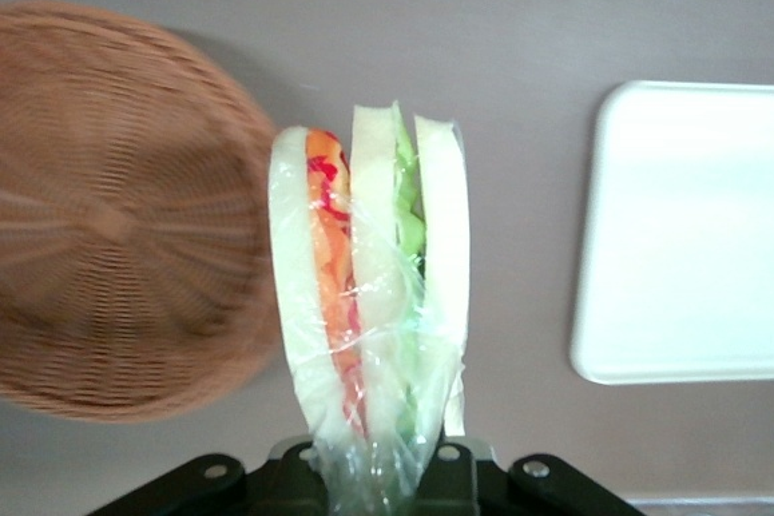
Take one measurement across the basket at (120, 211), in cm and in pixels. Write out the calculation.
Physical size ≈ 28.0 cm
Opposite edges: (139, 20), (139, 419)
Apparent size = 419 − 20 = 399 px
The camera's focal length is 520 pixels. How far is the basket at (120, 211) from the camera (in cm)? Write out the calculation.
Depth = focal length × physical size / apparent size = 520 × 28.0 / 399 = 36.5 cm
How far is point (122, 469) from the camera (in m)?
0.463
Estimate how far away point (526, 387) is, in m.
0.478
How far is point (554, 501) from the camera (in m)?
0.098
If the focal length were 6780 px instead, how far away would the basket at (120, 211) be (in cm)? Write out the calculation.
Depth = focal length × physical size / apparent size = 6780 × 28.0 / 399 = 475.8 cm
